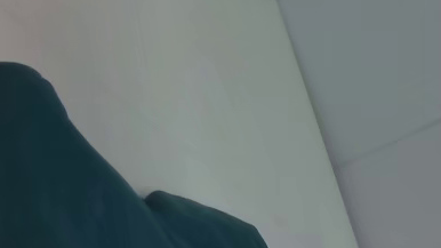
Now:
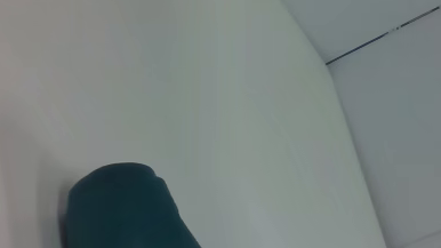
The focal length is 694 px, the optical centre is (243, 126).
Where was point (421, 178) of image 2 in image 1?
[363, 94]
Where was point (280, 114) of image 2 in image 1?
[217, 29]
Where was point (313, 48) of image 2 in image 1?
out of view
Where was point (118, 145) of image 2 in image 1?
[29, 50]
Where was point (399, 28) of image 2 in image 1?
out of view
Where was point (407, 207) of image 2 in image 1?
[350, 123]
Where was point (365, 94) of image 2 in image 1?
[308, 11]
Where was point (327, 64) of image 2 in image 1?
out of view
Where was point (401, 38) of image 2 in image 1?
out of view
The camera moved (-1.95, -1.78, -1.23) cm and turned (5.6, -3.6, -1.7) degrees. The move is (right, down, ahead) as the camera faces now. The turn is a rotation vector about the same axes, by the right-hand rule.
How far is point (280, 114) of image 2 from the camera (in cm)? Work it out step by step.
Same point in image 1: (217, 29)
Lens distortion: small
Without the rotation = (217, 29) rotated by (-5.6, 3.6, 1.7) degrees = (263, 97)
Parallax in x = 263 - 280 = -17 px
Pixels from centre = 263 - 243 = 20 px
Depth = (focal length * move right - pixels from centre * move ahead) / parallax = (694 * (-1.95) - 20 * (-1.23)) / (-17) = (-1353.3 - (-24.6)) / (-17) = -1328.7 / (-17) = 78.2 cm
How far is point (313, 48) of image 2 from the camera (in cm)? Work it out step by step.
Same point in image 1: out of view, so can't triangulate
Depth ≈ 119.8 cm
